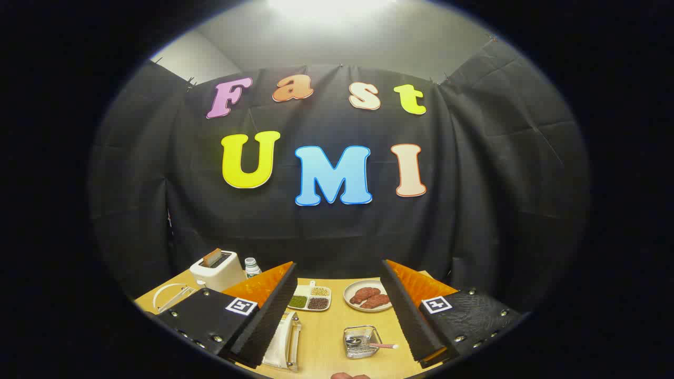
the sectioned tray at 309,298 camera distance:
479 mm
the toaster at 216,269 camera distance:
368 mm
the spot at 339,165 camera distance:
722 mm
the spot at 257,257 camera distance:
694 mm
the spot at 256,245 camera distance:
691 mm
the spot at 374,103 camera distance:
726 mm
